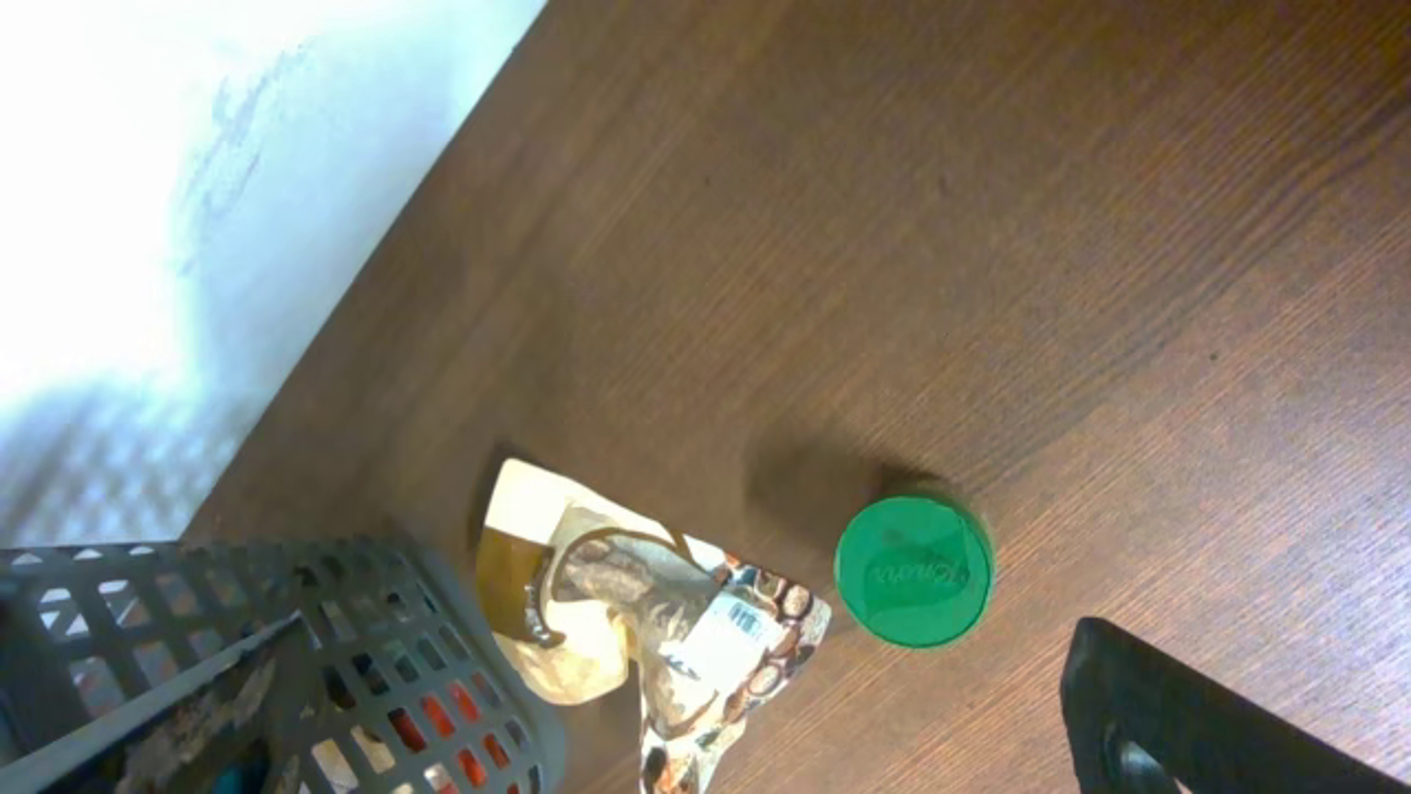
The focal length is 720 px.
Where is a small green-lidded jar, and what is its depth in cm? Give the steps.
Position in the image: (913, 572)
Edge pixels: (834, 571), (993, 571)
Apparent span = 993 - 834 = 159 px
True span ≈ 6.6 cm
Depth = focal length × true span / apparent span = 720 × 6.6 / 159 = 29.9 cm
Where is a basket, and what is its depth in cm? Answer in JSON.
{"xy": [331, 640], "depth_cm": 37.7}
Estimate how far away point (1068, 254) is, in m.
0.36
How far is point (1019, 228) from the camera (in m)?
0.37
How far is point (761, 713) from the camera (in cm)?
41.4
